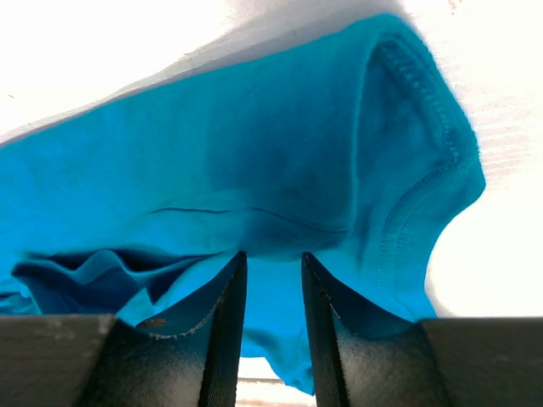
Looking at the spot at pixel (289, 355) and the spot at pixel (445, 80), the one further back is the spot at pixel (289, 355).
When the spot at pixel (456, 122) and the spot at pixel (336, 369) are compared by distance to the camera, the closer is the spot at pixel (336, 369).
When the spot at pixel (330, 264) and the spot at pixel (490, 73) are compared by camera distance, the farther is the spot at pixel (330, 264).
Straight-line distance, the spot at pixel (330, 264) to the spot at pixel (445, 80): 9.3 cm.
From the lens, the spot at pixel (223, 33) is about 7.8 cm away.
